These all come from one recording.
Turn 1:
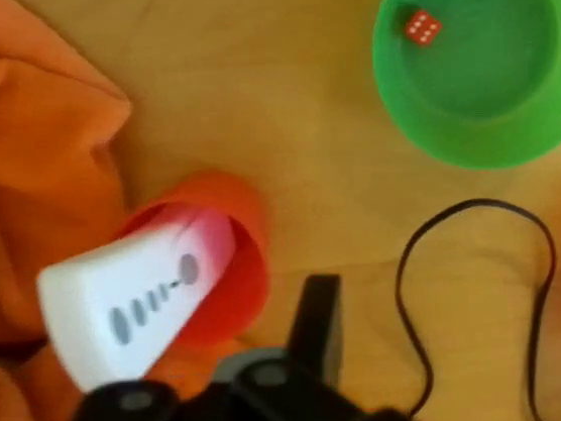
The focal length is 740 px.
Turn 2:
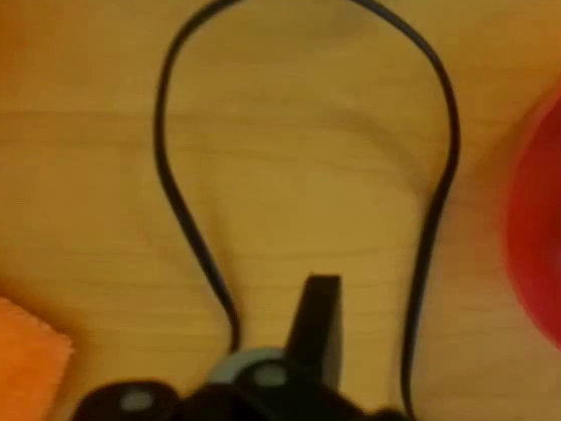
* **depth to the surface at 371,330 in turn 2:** 28.6cm
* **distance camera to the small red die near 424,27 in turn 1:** 37.7cm
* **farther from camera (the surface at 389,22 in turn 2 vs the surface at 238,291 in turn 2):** the surface at 238,291 in turn 2
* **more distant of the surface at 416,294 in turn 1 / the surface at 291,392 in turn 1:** the surface at 416,294 in turn 1
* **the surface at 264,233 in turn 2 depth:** 27.8cm
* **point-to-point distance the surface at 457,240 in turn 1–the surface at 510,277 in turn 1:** 4.2cm
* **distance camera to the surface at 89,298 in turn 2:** 29.3cm
